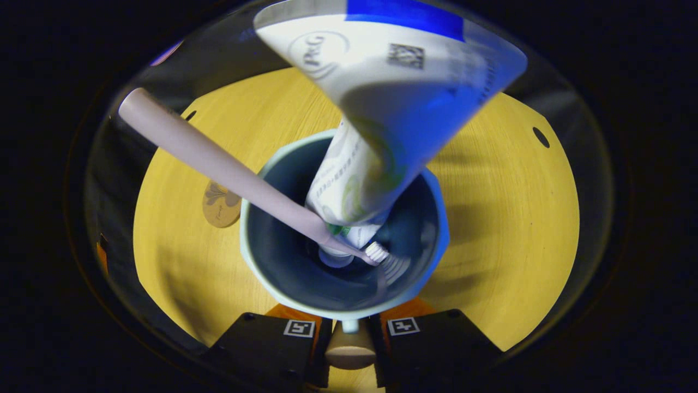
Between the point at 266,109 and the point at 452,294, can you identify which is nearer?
the point at 452,294

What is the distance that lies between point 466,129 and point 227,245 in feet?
1.091

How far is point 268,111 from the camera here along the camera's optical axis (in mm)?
210

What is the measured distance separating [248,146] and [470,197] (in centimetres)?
27.1

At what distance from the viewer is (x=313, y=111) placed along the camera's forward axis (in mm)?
199

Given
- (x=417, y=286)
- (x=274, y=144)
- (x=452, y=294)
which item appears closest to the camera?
(x=417, y=286)

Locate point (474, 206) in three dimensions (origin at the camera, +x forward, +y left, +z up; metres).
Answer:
(0.146, -0.127, -0.006)

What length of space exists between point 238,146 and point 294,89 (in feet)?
0.468

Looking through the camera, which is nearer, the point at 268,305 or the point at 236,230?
the point at 268,305

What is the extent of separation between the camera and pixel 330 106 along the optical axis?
20.1 centimetres

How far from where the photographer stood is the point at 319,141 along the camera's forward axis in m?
0.066

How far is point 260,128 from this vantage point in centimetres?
19.9

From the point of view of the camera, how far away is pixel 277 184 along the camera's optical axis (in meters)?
0.072

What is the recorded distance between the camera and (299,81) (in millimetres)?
232

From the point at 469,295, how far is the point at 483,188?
0.423 feet

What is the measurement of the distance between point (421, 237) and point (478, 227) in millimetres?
123

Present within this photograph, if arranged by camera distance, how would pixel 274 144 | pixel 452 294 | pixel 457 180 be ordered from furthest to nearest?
pixel 274 144, pixel 457 180, pixel 452 294

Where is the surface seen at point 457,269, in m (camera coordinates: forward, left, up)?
(0.129, -0.102, -0.074)

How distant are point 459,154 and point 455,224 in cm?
9.1

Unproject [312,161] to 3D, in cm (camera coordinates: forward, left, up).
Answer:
(7.7, 1.7, 2.0)

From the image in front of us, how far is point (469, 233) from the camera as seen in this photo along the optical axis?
0.138 m

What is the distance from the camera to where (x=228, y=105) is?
238 mm

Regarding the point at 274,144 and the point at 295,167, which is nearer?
the point at 295,167
